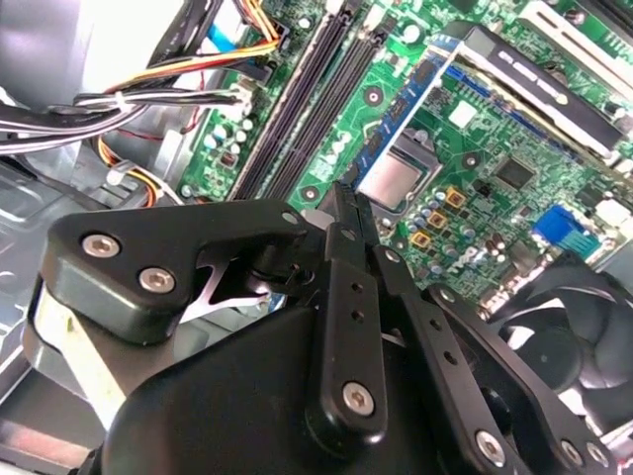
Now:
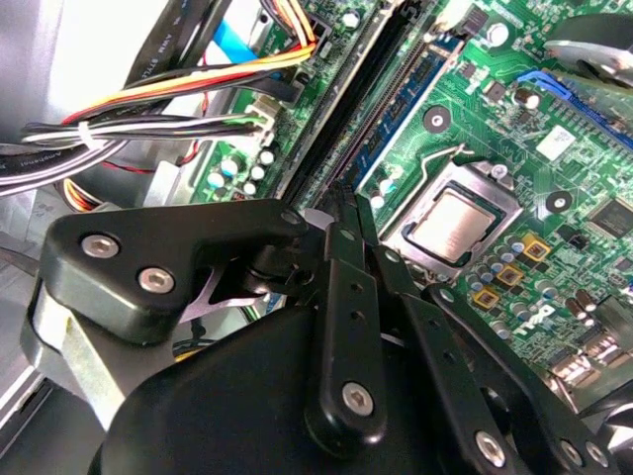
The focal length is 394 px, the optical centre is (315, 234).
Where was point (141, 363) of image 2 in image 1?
on the gripper
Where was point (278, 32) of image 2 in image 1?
[254, 32]
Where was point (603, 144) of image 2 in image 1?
[498, 116]
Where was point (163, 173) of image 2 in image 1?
[169, 141]
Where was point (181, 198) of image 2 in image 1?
[183, 161]
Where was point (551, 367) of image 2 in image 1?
[479, 300]
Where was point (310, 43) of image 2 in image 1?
[274, 39]
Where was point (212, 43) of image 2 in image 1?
[206, 38]
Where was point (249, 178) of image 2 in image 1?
[235, 141]
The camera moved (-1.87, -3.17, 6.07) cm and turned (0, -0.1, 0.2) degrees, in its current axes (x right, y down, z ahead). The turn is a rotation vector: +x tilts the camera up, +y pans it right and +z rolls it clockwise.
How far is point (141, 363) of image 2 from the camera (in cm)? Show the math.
In image 1: it moves with the camera, so can't triangulate
Depth by eye ≈ 7.0 cm
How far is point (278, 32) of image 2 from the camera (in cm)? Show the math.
In image 1: (254, 32)
Lens distortion: small
With the camera's turn undone = (254, 32) rotated by (0, 0.1, -0.2) degrees = (254, 32)
Parallax in x = 254 - 278 = -24 px
Pixels from centre = 254 - 315 = -61 px
Depth = (focal length × move right - pixels from centre × move ahead) / parallax = (394 × (-1.87) - (-61) × 6.07) / (-24) = (-736.78 - (-370.27)) / (-24) = -366.51 / (-24) = 15.3 cm
